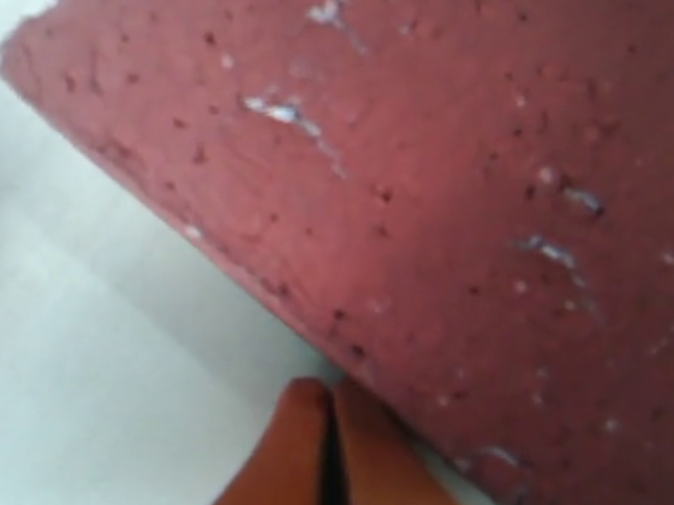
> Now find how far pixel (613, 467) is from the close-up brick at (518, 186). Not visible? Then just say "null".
3.5 centimetres
